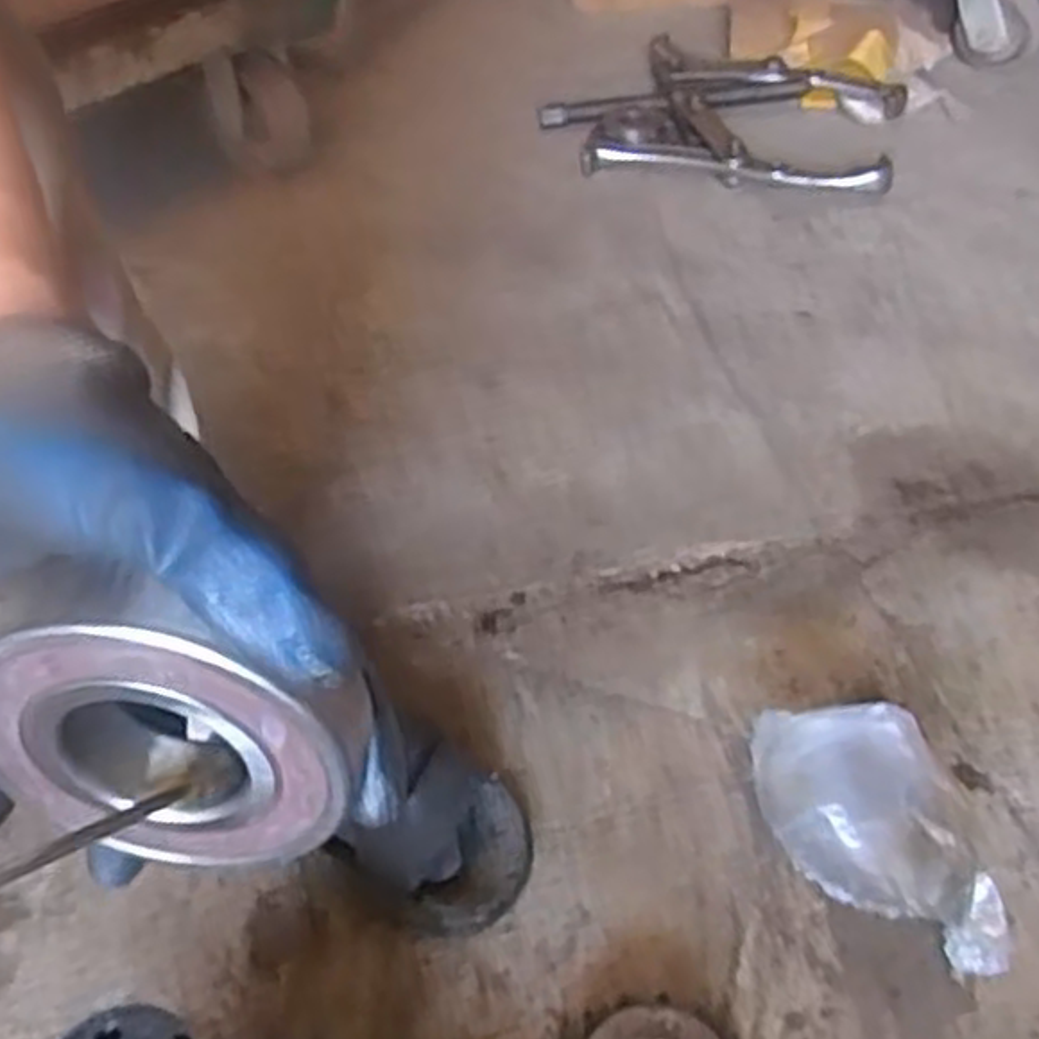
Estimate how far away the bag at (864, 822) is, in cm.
62.0
